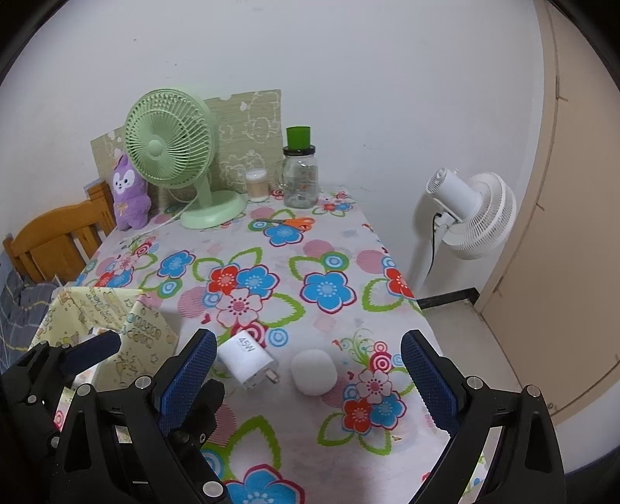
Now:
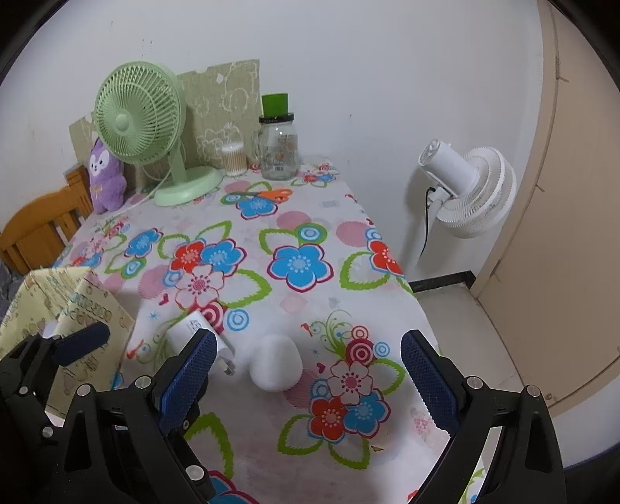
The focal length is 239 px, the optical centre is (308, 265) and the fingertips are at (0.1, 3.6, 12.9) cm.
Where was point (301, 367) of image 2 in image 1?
[336, 375]
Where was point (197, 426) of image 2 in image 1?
[246, 427]
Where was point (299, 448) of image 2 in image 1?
[335, 440]
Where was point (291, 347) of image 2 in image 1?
[326, 359]
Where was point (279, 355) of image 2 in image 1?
[316, 366]
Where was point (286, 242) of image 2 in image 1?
[314, 269]
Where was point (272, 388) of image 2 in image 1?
[312, 393]
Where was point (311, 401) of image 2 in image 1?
[344, 402]
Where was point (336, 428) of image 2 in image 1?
[364, 423]
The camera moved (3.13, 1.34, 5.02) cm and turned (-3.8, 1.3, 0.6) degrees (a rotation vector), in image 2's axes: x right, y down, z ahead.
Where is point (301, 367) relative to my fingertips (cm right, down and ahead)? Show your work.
Same point in image 1: (336, 375)
Lens distortion: too large to triangulate
Estimated depth ≈ 18.9 cm
Right of the camera ≈ -0.5 cm
Down from the camera ≈ 8.6 cm
Offset = (right, down, depth) - fingertips = (-0.5, 8.6, 18.9) - (0.1, 3.6, 12.9) = (-0.6, 5.0, 6.0) cm
Is that point where the fingertips would close? no
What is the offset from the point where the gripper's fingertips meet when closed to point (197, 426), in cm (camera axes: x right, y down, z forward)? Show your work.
Same point in image 1: (246, 427)
Lens distortion: too large to triangulate
Estimated depth ≈ 15.7 cm
Right of the camera ≈ -9.7 cm
Down from the camera ≈ 14.0 cm
Offset = (right, down, depth) - fingertips = (-9.7, 14.0, 15.7) - (0.1, 3.6, 12.9) = (-9.8, 10.4, 2.8) cm
Is that point where the fingertips would close? no
